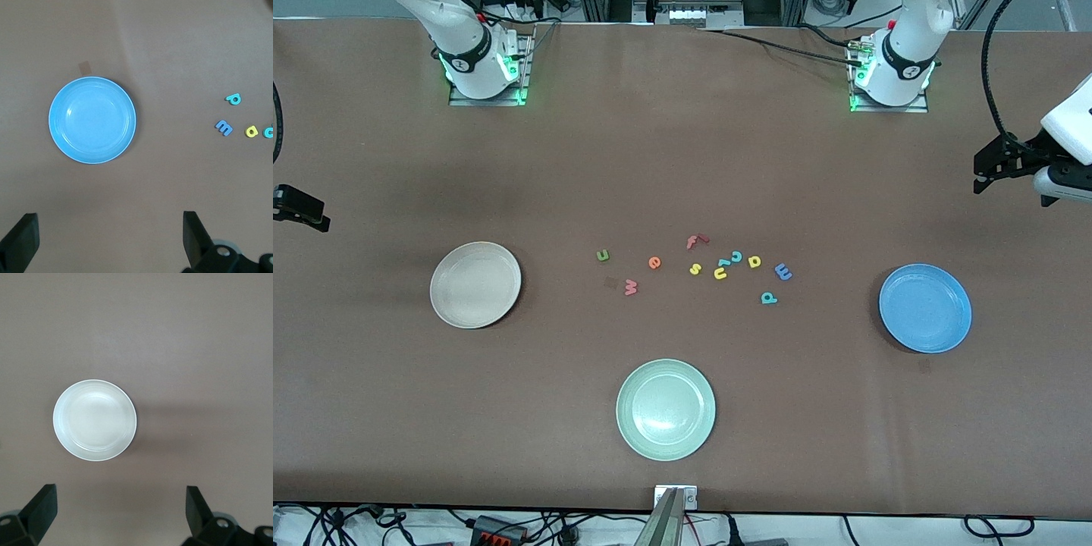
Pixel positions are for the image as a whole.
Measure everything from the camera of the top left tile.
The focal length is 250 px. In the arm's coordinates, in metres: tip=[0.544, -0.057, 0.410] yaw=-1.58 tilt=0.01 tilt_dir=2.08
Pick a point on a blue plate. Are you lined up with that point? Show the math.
Blue plate: pixel (91, 120)
Where the gripper would land: (124, 135)
Offset right in the picture ≈ -0.074 m
Offset up in the picture ≈ 0.036 m
Picture right, in the arm's axes = (cos(yaw), sin(yaw)) = (cos(-1.58), sin(-1.58)) = (-0.009, -1.000)
Picture up, in the arm's axes = (-sin(yaw), cos(yaw)) = (1.000, -0.009)
Move = offset right * picture right + offset up * picture up = -0.074 * (-0.009, -1.000) + 0.036 * (1.000, -0.009) = (0.037, 0.074) m
Target = tip + move = (0.544, -0.057) + (0.037, 0.074) = (0.581, 0.017) m
Distance to move = sqrt(0.037^2 + 0.074^2) = 0.083 m
Lined up (within 0.02 m)? 0.083 >= 0.02, so no
